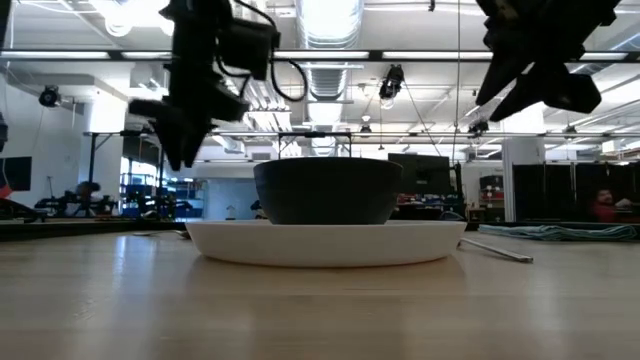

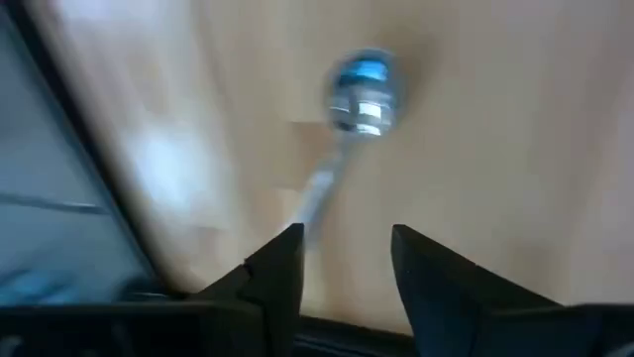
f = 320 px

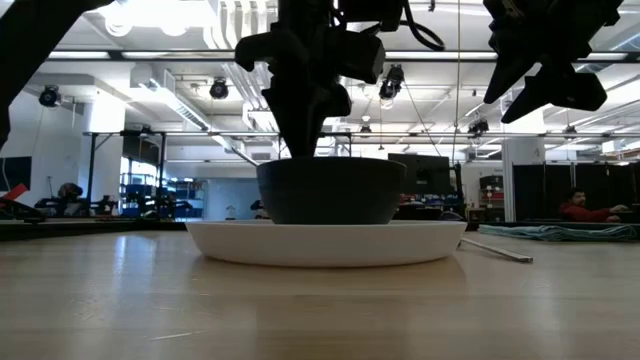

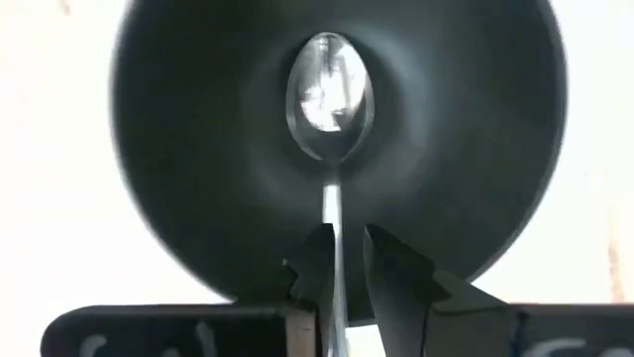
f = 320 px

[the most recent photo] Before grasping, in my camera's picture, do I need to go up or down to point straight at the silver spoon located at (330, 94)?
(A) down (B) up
B

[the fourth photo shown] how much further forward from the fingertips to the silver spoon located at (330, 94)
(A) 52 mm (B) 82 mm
A

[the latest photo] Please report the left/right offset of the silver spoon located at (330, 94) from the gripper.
6 mm left.

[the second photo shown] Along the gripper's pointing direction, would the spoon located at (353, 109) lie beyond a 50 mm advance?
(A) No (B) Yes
B

